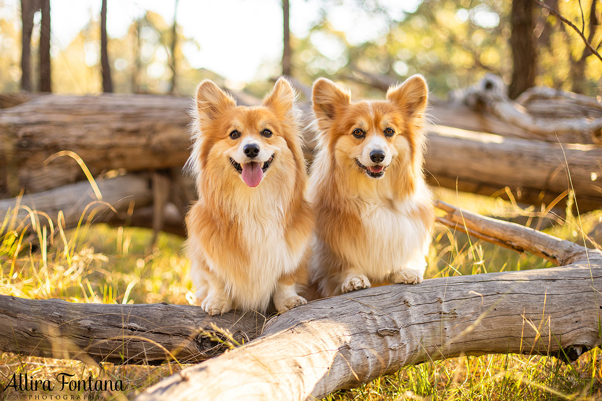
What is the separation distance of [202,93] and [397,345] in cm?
232

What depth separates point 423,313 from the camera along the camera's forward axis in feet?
8.02

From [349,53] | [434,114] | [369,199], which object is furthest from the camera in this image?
[349,53]

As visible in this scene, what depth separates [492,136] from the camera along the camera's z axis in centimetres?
575

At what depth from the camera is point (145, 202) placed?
6.17m

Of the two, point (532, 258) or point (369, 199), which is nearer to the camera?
point (369, 199)

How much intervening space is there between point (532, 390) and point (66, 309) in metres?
2.90

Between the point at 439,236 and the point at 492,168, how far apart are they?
56.6 inches

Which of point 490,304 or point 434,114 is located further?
point 434,114

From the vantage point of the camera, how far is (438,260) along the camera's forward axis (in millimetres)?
4801

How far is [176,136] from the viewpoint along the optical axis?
5.53 metres

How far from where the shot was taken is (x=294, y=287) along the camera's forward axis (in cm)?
286

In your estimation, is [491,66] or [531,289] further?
[491,66]

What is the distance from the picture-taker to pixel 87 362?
93.1 inches

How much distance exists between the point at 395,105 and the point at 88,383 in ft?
9.97

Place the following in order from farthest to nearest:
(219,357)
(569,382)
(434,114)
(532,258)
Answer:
(434,114) → (532,258) → (569,382) → (219,357)

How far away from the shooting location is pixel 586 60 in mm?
8969

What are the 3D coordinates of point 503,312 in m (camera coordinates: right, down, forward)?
(1.33, 0.74, 2.49)

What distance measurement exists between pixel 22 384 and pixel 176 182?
4203 mm

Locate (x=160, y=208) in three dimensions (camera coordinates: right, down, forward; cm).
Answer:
(-231, 13, 621)

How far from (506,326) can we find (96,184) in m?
5.34

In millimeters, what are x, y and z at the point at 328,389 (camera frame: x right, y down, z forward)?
(142, 987, 1972)

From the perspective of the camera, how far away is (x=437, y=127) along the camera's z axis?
5770 millimetres
